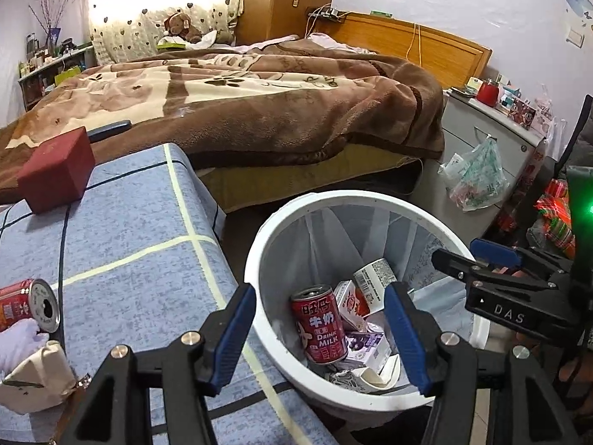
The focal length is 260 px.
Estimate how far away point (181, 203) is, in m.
0.26
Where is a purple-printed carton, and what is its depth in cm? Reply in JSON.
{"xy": [367, 345], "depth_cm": 27.3}
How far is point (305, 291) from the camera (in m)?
0.30
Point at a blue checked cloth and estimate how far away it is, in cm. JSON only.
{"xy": [132, 242], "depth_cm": 20.6}
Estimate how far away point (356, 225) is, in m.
0.32
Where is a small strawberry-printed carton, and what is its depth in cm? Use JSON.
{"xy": [351, 303], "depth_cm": 32.0}
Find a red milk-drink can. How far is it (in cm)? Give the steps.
Pixel: (321, 328)
Edge pixels: (298, 331), (341, 319)
Size in the image = sqrt((341 - 298)^2 + (331 - 319)^2) = 45 px
Physical size: about 4.8 cm
Depth = focal length * physical size / size in the image = 260 * 4.8 / 45 = 27.7 cm
